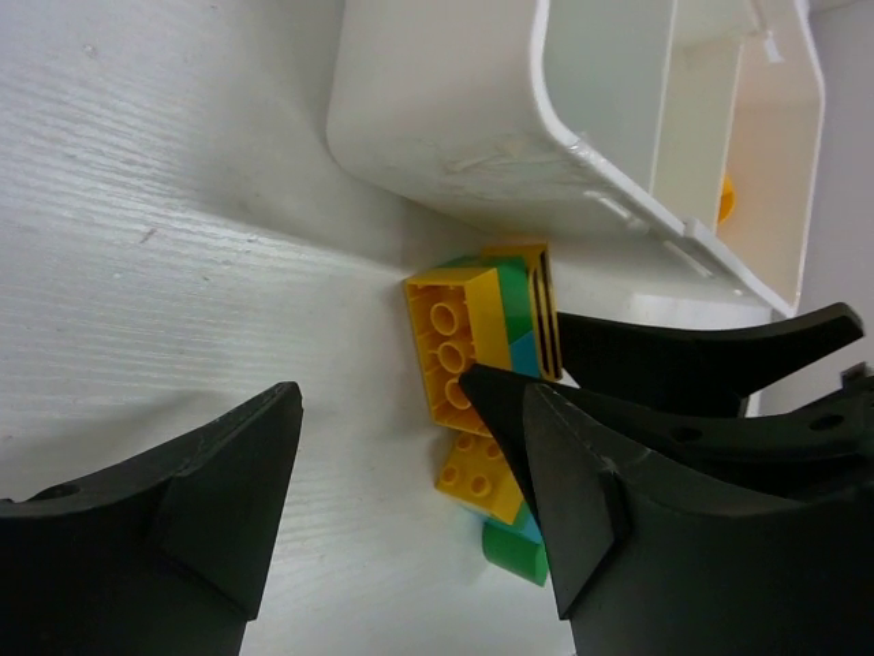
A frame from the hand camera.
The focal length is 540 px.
> How far is the yellow brick seen at 456,308 from my fingertips? Tell me briefly.
5.7cm in a straight line.
